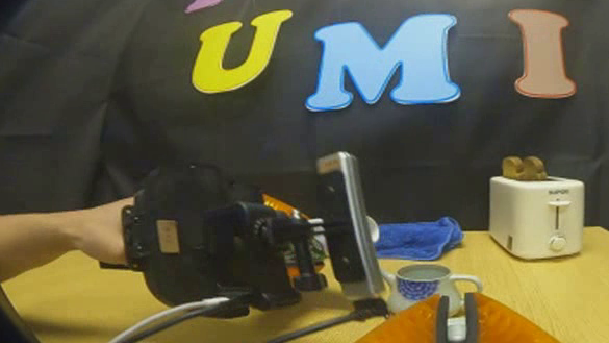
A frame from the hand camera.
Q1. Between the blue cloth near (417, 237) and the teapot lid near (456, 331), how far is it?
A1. 0.525 m

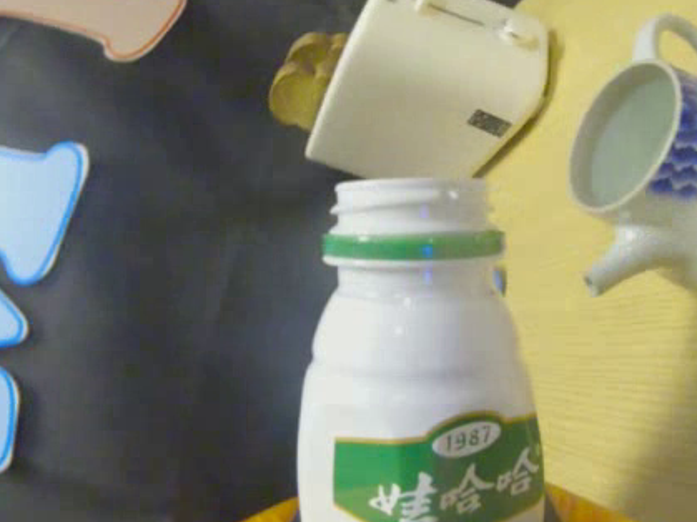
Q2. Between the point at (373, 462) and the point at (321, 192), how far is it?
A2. 0.524 m

